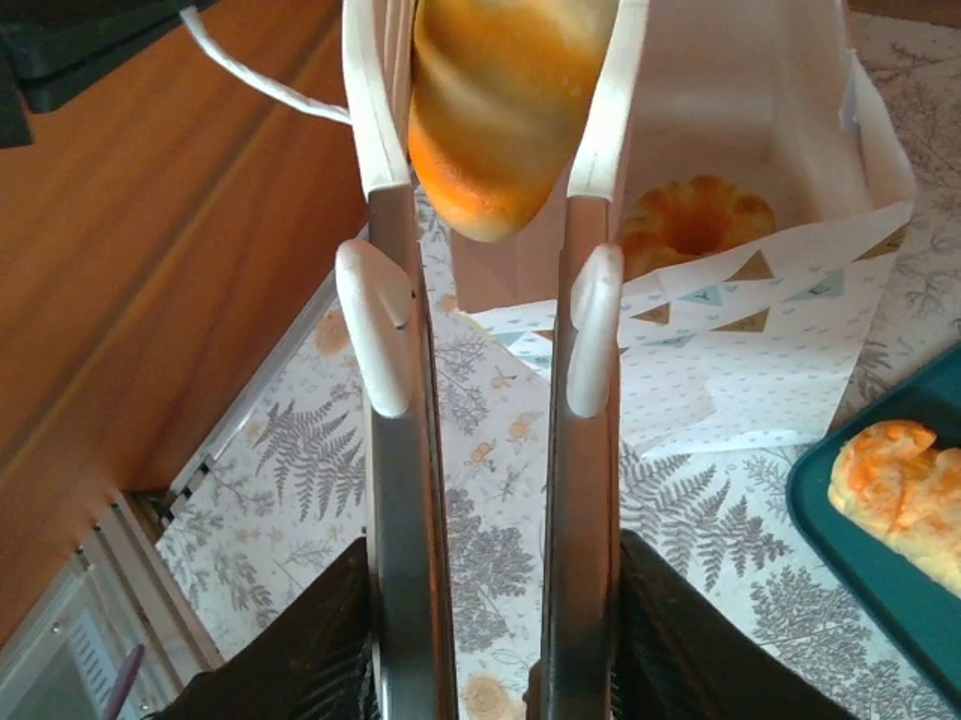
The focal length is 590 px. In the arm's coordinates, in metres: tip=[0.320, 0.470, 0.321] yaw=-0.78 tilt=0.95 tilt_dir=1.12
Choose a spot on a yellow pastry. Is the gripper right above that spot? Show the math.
Yellow pastry: pixel (895, 483)
Going straight down, the gripper lands at: (494, 561)
Error right in the picture ≈ 0.104 m
Error up in the picture ≈ 0.050 m
Picture right, in the arm's axes = (cos(yaw), sin(yaw)) = (cos(-0.78), sin(-0.78)) = (0.711, -0.703)
Picture up, in the arm's axes = (-sin(yaw), cos(yaw)) = (0.703, 0.711)
Move = error right × picture right + error up × picture up = 0.104 × (0.711, -0.703) + 0.050 × (0.703, 0.711) = (0.109, -0.038) m
Target = tip + move = (0.320, 0.470) + (0.109, -0.038) = (0.429, 0.432) m
Distance to move = √(0.109² + (-0.038)²) = 0.115 m
Lined up (within 0.02 m)? 0.115 ≥ 0.02, so no
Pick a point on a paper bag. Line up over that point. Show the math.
Paper bag: pixel (742, 338)
Going straight down, the gripper lands at: (494, 561)
Error right in the picture ≈ 0.046 m
Error up in the picture ≈ 0.070 m
Picture right, in the arm's axes = (cos(yaw), sin(yaw)) = (cos(-0.78), sin(-0.78)) = (0.711, -0.703)
Picture up, in the arm's axes = (-sin(yaw), cos(yaw)) = (0.703, 0.711)
Move = error right × picture right + error up × picture up = 0.046 × (0.711, -0.703) + 0.070 × (0.703, 0.711) = (0.082, 0.017) m
Target = tip + move = (0.320, 0.470) + (0.082, 0.017) = (0.402, 0.487) m
Distance to move = √(0.082² + 0.017²) = 0.084 m
Lined up to begin with (within 0.02 m)? 0.084 ≥ 0.02, so no
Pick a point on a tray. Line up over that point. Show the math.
Tray: pixel (912, 608)
Going straight down, the gripper lands at: (494, 561)
Error right in the picture ≈ 0.104 m
Error up in the picture ≈ -0.007 m
Picture right, in the arm's axes = (cos(yaw), sin(yaw)) = (cos(-0.78), sin(-0.78)) = (0.711, -0.703)
Picture up, in the arm's axes = (-sin(yaw), cos(yaw)) = (0.703, 0.711)
Move = error right × picture right + error up × picture up = 0.104 × (0.711, -0.703) + (-0.007) × (0.703, 0.711) = (0.069, -0.078) m
Target = tip + move = (0.320, 0.470) + (0.069, -0.078) = (0.389, 0.392) m
Distance to move = √(0.069² + (-0.078)²) = 0.104 m
Lined up to begin with (within 0.02 m)? 0.104 ≥ 0.02, so no
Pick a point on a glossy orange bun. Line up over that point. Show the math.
Glossy orange bun: pixel (505, 68)
Going straight down, the gripper lands at: (494, 561)
Error right in the picture ≈ 0.007 m
Error up in the picture ≈ 0.107 m
Picture right, in the arm's axes = (cos(yaw), sin(yaw)) = (cos(-0.78), sin(-0.78)) = (0.711, -0.703)
Picture up, in the arm's axes = (-sin(yaw), cos(yaw)) = (0.703, 0.711)
Move = error right × picture right + error up × picture up = 0.007 × (0.711, -0.703) + 0.107 × (0.703, 0.711) = (0.080, 0.071) m
Target = tip + move = (0.320, 0.470) + (0.080, 0.071) = (0.400, 0.541) m
Distance to move = √(0.080² + 0.071²) = 0.107 m
Lined up to begin with (within 0.02 m)? 0.107 ≥ 0.02, so no
